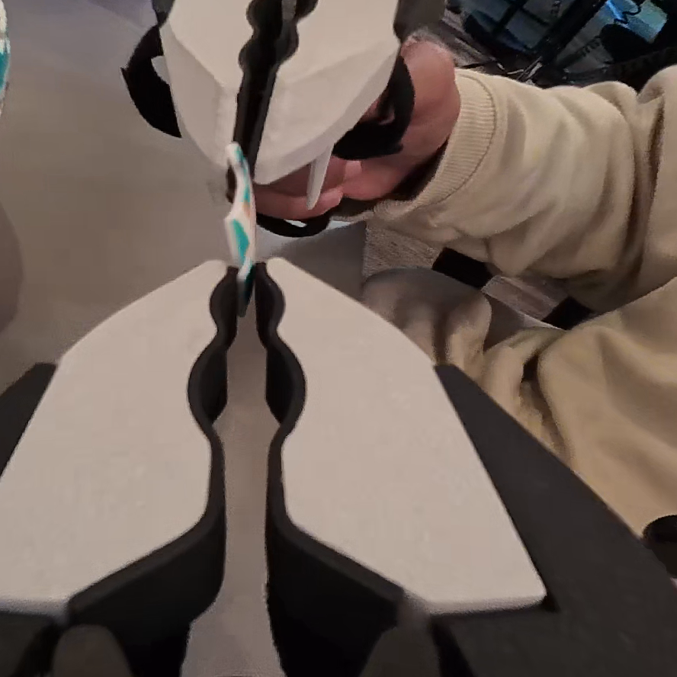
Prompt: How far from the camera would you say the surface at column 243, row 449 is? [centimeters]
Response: ~25.8 cm

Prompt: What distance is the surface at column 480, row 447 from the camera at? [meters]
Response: ~0.085 m

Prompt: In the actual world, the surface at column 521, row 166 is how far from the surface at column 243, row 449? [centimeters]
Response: ~21.4 cm

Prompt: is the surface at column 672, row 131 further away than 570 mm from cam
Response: no

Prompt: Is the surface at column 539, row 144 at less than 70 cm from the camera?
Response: yes

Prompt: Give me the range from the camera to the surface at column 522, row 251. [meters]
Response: ~0.414 m

